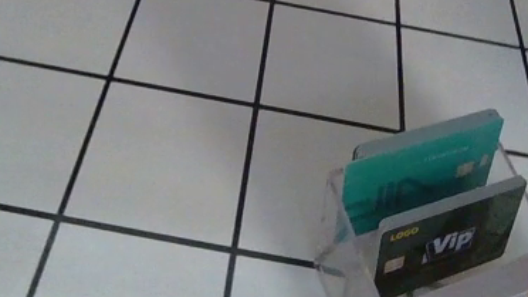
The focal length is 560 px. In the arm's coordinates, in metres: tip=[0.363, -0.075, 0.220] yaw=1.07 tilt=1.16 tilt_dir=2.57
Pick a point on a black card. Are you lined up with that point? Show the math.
Black card: pixel (456, 243)
Spot straight below the gripper: below the image
Offset right in the image ≈ 0.131 m
Offset up in the image ≈ 0.081 m
Image right, in the arm's axes = (cos(yaw), sin(yaw)) = (cos(1.07), sin(1.07)) = (0.480, 0.877)
Image up, in the arm's axes = (-sin(yaw), cos(yaw)) = (-0.877, 0.480)
Move = offset right × image right + offset up × image up = 0.131 × (0.480, 0.877) + 0.081 × (-0.877, 0.480) = (-0.008, 0.154) m
Goal = tip + move = (0.363, -0.075) + (-0.008, 0.154) = (0.355, 0.079) m
Distance to move = √((-0.008)² + 0.154²) = 0.154 m
Lined up (within 0.02 m)? 0.154 ≥ 0.02, so no
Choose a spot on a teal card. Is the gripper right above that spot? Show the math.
Teal card: pixel (425, 165)
Spot straight below the gripper: below the image
Offset right in the image ≈ 0.111 m
Offset up in the image ≈ 0.112 m
Image right, in the arm's axes = (cos(yaw), sin(yaw)) = (cos(1.07), sin(1.07)) = (0.480, 0.877)
Image up, in the arm's axes = (-sin(yaw), cos(yaw)) = (-0.877, 0.480)
Move = offset right × image right + offset up × image up = 0.111 × (0.480, 0.877) + 0.112 × (-0.877, 0.480) = (-0.045, 0.151) m
Goal = tip + move = (0.363, -0.075) + (-0.045, 0.151) = (0.318, 0.076) m
Distance to move = √((-0.045)² + 0.151²) = 0.158 m
Lined up (within 0.02 m)? 0.158 ≥ 0.02, so no
